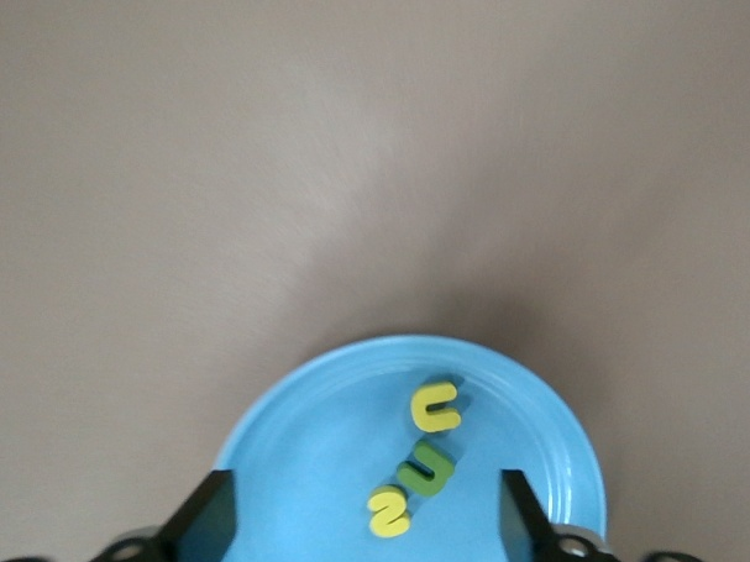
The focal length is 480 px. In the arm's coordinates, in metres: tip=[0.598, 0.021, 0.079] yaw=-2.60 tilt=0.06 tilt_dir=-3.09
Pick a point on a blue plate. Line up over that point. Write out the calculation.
Blue plate: pixel (325, 439)
Going straight down, the gripper lands at: (370, 407)
Error right in the image ≈ -0.023 m
Error up in the image ≈ -0.015 m
Image right, in the arm's axes = (cos(yaw), sin(yaw)) = (cos(-2.60), sin(-2.60)) = (-0.857, -0.516)
Image up, in the arm's axes = (-sin(yaw), cos(yaw)) = (0.516, -0.857)
Move = error right × image right + error up × image up = -0.023 × (-0.857, -0.516) + (-0.015) × (0.516, -0.857) = (0.012, 0.025) m
New position = tip + move = (0.598, 0.021) + (0.012, 0.025) = (0.610, 0.046) m
Length of the move = √(0.012² + 0.025²) = 0.028 m
Lined up to begin with (within 0.02 m)? 0.028 ≥ 0.02, so no
